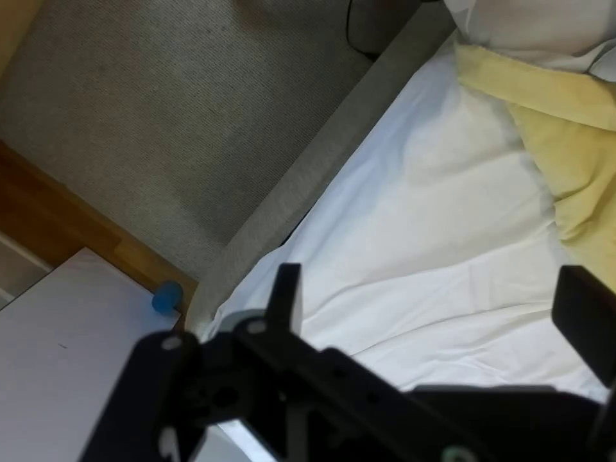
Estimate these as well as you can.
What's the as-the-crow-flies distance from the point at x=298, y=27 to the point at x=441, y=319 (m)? Just about 0.829m.
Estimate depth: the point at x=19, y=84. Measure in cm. 124.4cm, roughly.
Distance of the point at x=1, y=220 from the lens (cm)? That's 135.1cm.
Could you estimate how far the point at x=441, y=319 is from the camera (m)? 0.684m.
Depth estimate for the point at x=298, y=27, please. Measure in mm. About 1170mm from the camera.
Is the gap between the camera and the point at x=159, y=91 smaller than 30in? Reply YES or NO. NO
